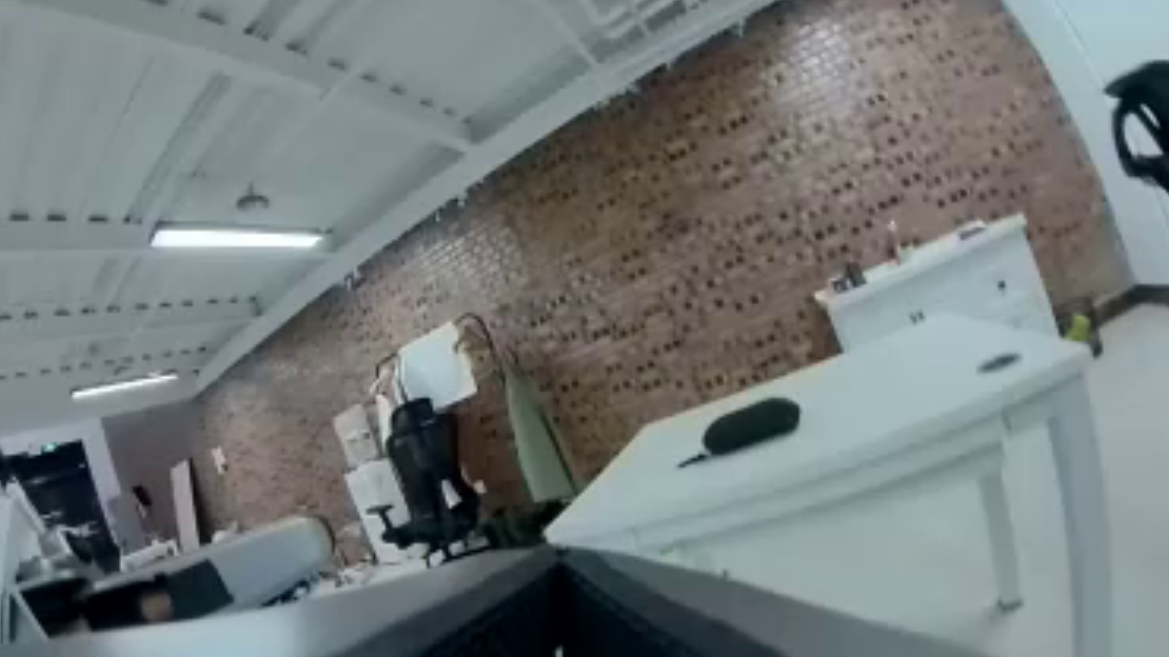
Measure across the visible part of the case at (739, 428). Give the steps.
Physical size ≈ 16.2 cm
Endpoints: (701, 441), (797, 409)
Size in pixels = √((797 - 701)² + (441 - 409)²) = 101 px
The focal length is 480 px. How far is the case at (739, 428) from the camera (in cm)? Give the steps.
Depth = focal length × physical size / size in pixels = 480 × 16.2 / 101 = 77.0 cm
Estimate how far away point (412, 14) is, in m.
2.084
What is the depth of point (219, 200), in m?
2.791
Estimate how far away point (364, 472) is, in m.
3.589
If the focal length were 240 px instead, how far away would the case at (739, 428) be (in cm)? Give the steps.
Depth = focal length × physical size / size in pixels = 240 × 16.2 / 101 = 38.5 cm
